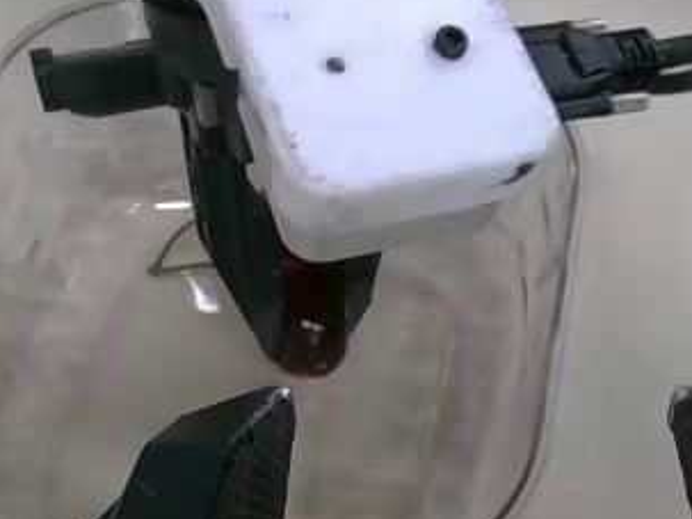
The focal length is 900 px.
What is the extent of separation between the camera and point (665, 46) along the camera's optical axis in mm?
203

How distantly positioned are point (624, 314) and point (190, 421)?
0.705ft

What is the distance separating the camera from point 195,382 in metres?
0.26

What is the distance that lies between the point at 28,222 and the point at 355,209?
0.20m

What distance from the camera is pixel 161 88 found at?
21.2 centimetres

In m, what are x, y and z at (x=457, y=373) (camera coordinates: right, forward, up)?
(0.033, 0.261, -0.034)

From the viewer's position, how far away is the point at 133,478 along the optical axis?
7.3cm

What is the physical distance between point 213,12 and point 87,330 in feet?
0.51

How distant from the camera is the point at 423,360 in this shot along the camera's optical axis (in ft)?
0.86

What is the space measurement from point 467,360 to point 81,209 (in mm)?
133

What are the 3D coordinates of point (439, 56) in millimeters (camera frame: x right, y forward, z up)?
(14, 135, 29)

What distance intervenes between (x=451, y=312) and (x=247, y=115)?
0.494 feet

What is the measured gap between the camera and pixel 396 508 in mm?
235

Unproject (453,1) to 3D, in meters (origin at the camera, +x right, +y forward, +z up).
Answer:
(0.016, 0.141, 0.039)

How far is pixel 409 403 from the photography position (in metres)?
0.26

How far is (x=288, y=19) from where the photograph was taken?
13.7cm

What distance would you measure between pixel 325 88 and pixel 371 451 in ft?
0.45

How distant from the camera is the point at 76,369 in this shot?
0.27 m
